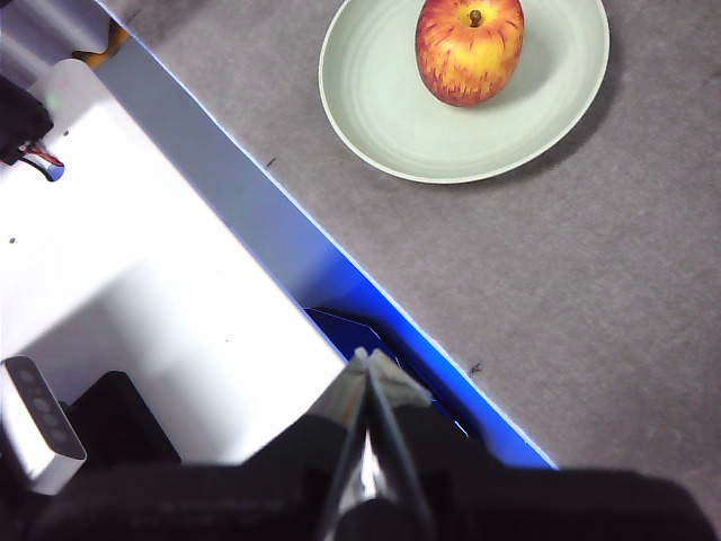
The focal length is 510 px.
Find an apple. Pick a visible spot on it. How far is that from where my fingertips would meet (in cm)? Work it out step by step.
Where the fingertips would meet: at (369, 366), depth ≈ 13.4 cm
Apple: at (469, 40), depth ≈ 30.6 cm
Ahead = object depth - fingertip depth = 30.6 - 13.4 = 17.2 cm
Right of the fingertips ≈ 6.0 cm
Down from the fingertips ≈ -16.3 cm
Straight-line distance = √(ahead² + right² + down²) = √(17.2² + 6.0² + (-16.3)²) = 24.4 cm
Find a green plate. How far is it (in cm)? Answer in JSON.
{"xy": [411, 135], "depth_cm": 37.3}
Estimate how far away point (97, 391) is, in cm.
36.8
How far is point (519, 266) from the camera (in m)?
0.330
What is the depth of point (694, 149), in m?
0.323
